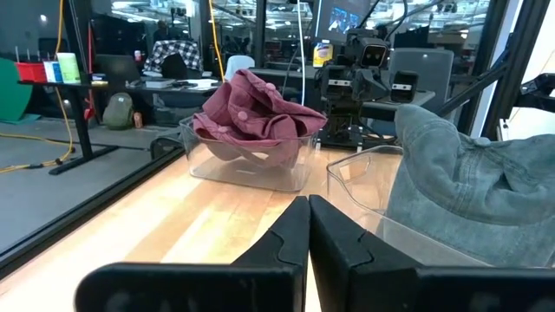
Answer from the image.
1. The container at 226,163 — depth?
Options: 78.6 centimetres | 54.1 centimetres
54.1 centimetres
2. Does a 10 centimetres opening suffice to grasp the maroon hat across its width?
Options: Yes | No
No
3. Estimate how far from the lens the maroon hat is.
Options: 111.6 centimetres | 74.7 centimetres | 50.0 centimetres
50.0 centimetres
